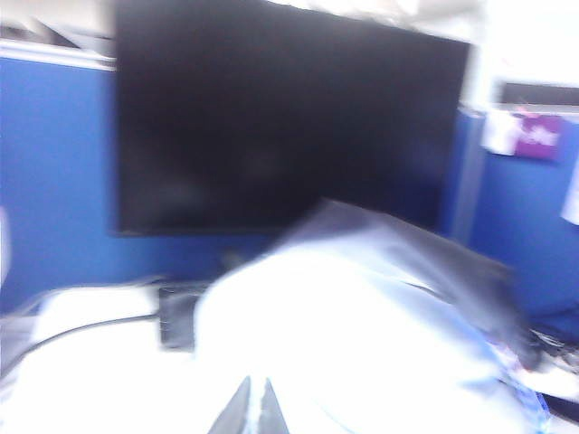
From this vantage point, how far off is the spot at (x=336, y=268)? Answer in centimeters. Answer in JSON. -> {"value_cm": 47.8}
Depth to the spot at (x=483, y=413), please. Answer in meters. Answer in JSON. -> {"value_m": 0.420}
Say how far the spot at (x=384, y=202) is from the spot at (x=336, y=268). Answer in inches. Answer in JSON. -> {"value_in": 12.6}
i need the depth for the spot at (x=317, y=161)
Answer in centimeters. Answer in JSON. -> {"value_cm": 68.6}
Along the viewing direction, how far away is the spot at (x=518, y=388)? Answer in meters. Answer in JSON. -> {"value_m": 0.454}
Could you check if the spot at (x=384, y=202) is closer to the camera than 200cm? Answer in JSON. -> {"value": true}
